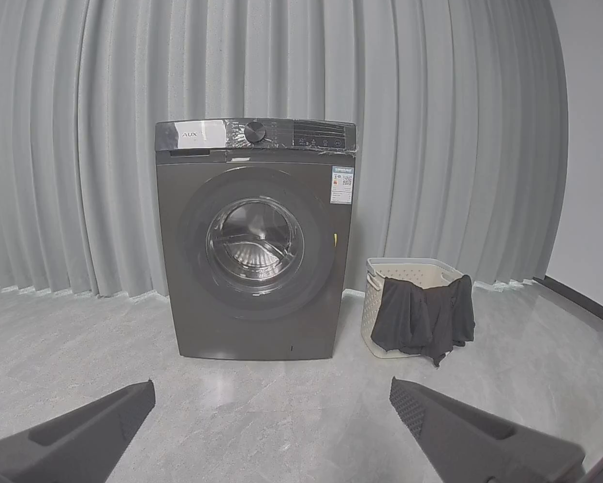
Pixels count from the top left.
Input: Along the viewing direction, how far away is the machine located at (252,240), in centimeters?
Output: Its depth is about 81.2 cm.
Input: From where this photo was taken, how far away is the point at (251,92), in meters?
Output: Somewhere near 1.144 m.
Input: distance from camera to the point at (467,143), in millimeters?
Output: That's 1384 mm.
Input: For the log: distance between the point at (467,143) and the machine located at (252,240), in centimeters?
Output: It's about 145.8 cm.
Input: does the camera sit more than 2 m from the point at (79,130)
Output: no
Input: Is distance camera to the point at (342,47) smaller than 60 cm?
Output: no
